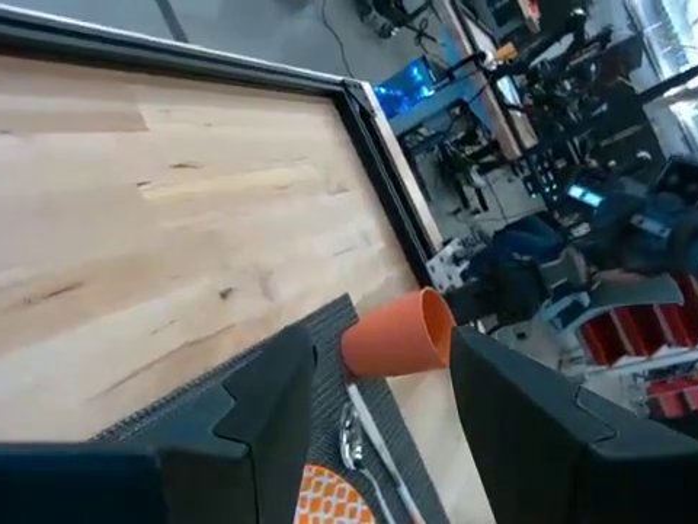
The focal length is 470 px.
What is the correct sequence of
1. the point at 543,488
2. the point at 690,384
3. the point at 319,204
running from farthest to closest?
the point at 690,384 > the point at 319,204 > the point at 543,488

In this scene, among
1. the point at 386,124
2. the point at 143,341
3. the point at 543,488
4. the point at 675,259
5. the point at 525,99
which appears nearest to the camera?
the point at 543,488

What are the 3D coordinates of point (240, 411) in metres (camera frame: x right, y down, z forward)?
(-0.015, 0.021, 0.065)

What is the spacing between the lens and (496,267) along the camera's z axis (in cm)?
67.0

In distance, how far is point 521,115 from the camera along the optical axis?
2.344m

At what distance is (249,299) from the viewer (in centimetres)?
40.9

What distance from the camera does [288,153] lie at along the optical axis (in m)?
0.548

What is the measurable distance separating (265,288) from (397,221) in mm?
327

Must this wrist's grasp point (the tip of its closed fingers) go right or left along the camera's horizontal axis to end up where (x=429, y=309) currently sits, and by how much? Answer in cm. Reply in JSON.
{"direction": "right", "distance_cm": 7.3}

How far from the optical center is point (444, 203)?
3.451 metres

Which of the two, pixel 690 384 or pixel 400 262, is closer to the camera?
pixel 400 262

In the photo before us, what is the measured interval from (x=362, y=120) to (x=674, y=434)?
717 mm

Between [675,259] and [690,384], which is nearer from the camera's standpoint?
[675,259]

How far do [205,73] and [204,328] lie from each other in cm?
26.0

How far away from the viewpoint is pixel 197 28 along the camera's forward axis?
195.5 cm

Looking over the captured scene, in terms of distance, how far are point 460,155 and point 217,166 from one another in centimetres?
323.2

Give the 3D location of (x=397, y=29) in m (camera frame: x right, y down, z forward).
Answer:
(0.404, -1.934, 3.937)

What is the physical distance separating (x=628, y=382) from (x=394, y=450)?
15.946 ft

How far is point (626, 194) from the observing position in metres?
0.465

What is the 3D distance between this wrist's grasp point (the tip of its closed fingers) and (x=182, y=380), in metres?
0.258

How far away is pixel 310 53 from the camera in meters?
2.752

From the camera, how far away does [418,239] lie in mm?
723

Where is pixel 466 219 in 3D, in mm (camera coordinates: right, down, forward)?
(894, -328, 3634)

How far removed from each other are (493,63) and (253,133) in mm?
1970

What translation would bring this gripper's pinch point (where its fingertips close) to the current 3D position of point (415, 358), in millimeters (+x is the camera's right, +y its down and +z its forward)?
(54, 71, 333)

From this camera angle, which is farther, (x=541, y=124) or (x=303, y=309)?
(x=541, y=124)

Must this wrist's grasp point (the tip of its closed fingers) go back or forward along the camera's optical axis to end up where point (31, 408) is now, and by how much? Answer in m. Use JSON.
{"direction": "forward", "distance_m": 0.137}
